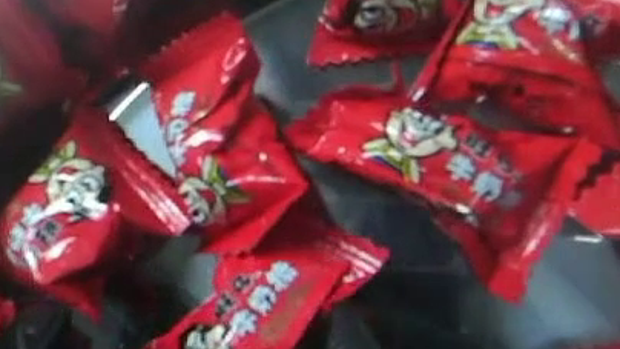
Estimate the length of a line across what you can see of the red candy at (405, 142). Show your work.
Actual size ~ 4.1 cm
Opposite edges: (323, 98), (558, 226)
Size in the image = sqrt((558 - 323)**2 + (226 - 98)**2) = 268 px
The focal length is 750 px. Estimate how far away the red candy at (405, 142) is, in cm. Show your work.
Distance = focal length * actual size / size in the image = 750 * 4.1 / 268 = 11.5 cm
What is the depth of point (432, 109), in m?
0.12
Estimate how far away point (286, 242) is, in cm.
12.9
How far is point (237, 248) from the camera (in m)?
0.13
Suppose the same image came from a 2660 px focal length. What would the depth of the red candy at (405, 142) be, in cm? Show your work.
Distance = focal length * actual size / size in the image = 2660 * 4.1 / 268 = 40.7 cm
